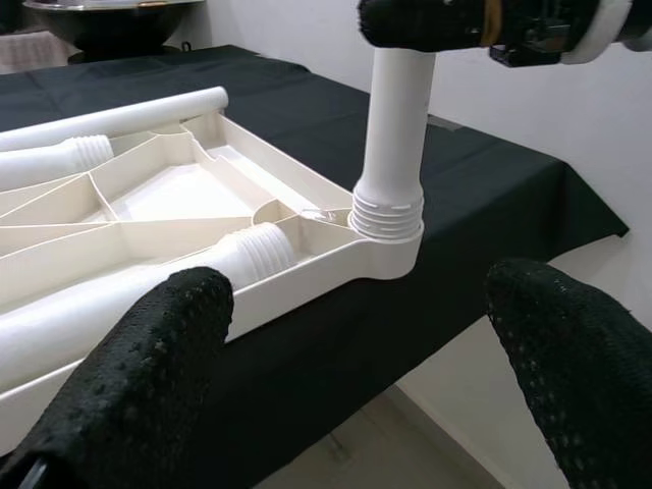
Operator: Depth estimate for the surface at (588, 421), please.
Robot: 6.7 cm.
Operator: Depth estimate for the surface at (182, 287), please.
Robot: 8.3 cm.
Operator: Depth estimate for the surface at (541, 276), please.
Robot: 8.4 cm.
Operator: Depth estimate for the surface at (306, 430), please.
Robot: 27.2 cm.
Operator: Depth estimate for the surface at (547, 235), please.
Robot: 46.5 cm.
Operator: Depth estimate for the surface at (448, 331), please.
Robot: 36.1 cm.
